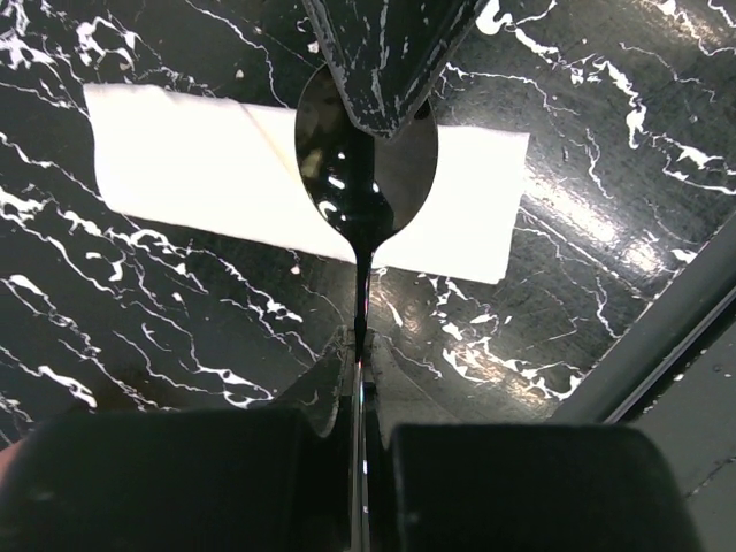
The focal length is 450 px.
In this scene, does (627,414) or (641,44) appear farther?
(627,414)

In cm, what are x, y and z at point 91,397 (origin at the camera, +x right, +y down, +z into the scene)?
(-21.8, 9.2, 34.8)

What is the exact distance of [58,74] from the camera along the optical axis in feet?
0.946

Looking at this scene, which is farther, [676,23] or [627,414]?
[627,414]

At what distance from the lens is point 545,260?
0.275 meters

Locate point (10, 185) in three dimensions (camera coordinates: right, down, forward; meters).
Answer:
(-0.253, -0.067, 0.313)

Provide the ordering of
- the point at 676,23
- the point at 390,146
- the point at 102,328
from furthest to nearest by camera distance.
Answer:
the point at 102,328, the point at 676,23, the point at 390,146

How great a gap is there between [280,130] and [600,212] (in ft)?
0.636

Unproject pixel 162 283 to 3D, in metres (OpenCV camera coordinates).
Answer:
(-0.146, 0.002, 0.315)

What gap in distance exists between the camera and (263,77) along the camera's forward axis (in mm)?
271

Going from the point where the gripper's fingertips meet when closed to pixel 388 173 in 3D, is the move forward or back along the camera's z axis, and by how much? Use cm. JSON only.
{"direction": "back", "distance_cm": 3.0}

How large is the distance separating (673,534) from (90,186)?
1.170ft

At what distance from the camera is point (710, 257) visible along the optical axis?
0.860 ft

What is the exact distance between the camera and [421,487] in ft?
0.103

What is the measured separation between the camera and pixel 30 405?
0.358m

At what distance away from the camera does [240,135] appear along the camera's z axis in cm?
25.7

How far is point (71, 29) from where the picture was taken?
28.0cm

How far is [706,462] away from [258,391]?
30.5 cm

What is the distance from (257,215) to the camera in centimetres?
26.9

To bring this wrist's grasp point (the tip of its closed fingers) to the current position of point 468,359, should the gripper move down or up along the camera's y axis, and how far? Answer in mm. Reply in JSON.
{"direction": "down", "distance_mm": 33}

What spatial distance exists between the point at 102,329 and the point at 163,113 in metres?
0.173

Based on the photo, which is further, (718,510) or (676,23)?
(718,510)

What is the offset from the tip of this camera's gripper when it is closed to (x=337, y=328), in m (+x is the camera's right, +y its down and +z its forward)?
(-0.020, 0.013, 0.155)

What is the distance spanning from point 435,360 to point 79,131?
0.282 meters

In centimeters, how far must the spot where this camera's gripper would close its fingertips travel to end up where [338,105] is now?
7.4

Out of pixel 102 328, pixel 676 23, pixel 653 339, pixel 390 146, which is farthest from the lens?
pixel 102 328

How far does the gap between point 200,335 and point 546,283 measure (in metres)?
0.238
